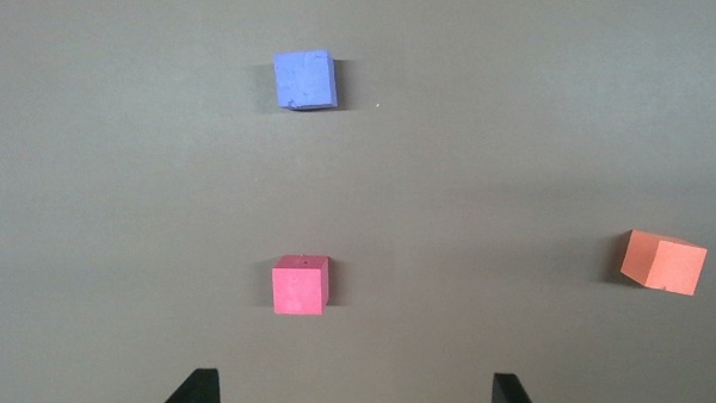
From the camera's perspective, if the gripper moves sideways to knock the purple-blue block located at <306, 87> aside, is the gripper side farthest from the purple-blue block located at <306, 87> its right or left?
right

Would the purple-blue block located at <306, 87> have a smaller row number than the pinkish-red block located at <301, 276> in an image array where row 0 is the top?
yes

